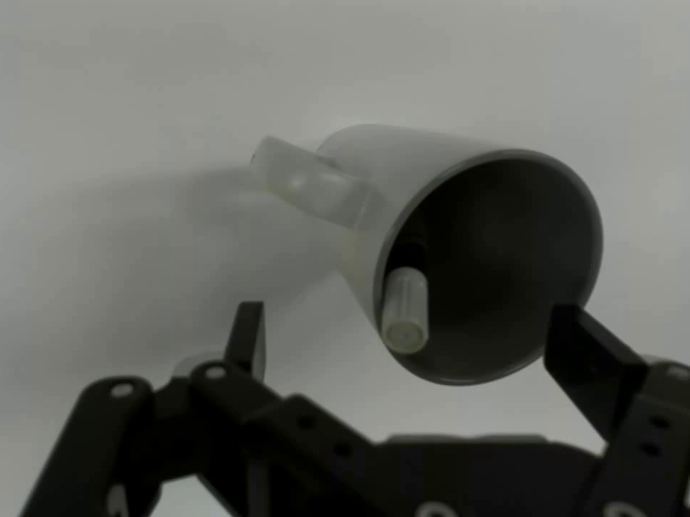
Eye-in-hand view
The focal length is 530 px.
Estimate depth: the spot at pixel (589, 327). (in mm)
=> 144 millimeters
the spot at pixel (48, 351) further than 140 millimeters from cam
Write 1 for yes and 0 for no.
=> 1
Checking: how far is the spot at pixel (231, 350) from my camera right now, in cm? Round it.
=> 13 centimeters
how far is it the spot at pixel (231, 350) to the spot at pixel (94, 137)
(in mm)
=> 160 millimeters
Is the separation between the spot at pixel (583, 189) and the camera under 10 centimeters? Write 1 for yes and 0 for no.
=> 0
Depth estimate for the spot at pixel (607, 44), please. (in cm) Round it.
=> 30 centimeters
